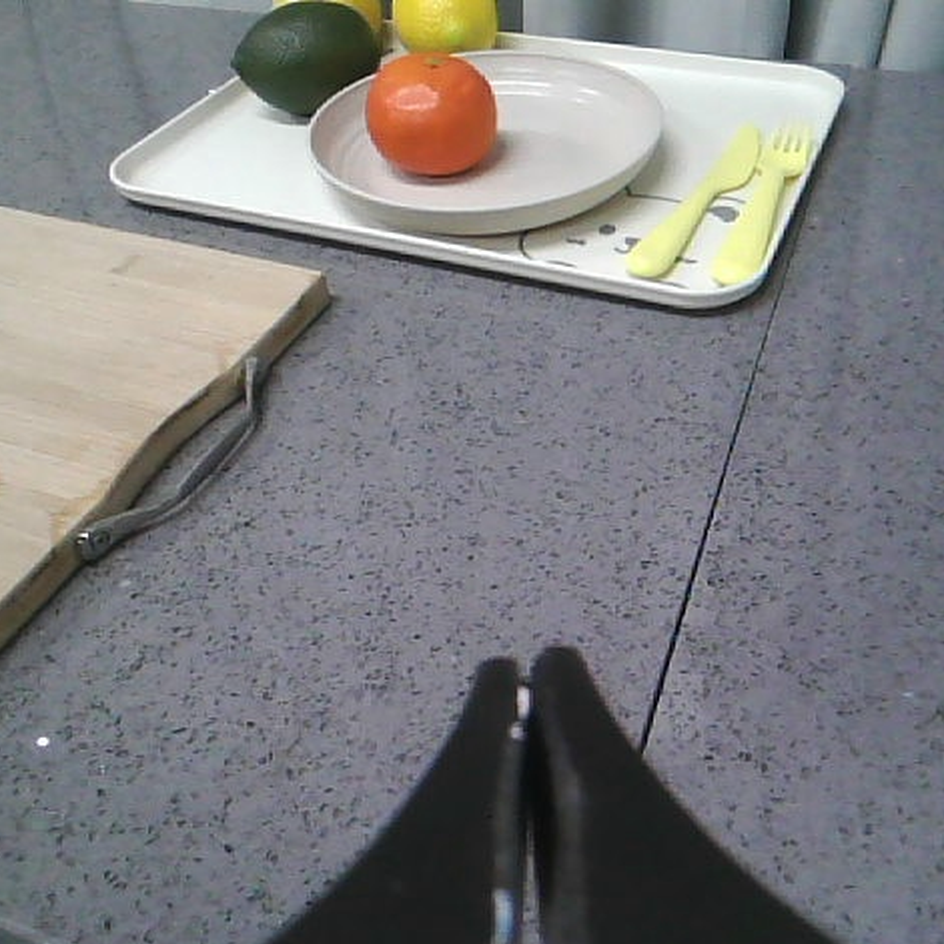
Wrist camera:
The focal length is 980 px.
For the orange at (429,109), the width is 6.9cm.
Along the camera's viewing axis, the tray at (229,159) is 58.7cm out.
